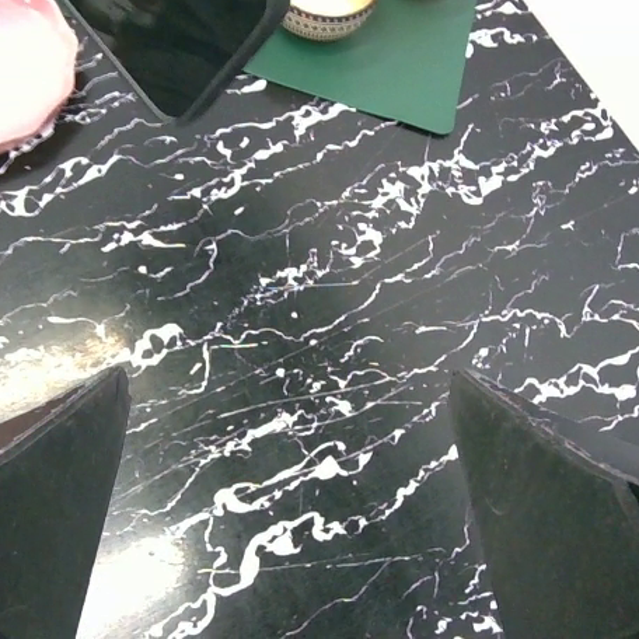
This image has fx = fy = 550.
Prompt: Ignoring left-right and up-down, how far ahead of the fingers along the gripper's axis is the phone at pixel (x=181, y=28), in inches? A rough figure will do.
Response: 4

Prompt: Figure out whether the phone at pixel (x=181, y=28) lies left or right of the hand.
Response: left

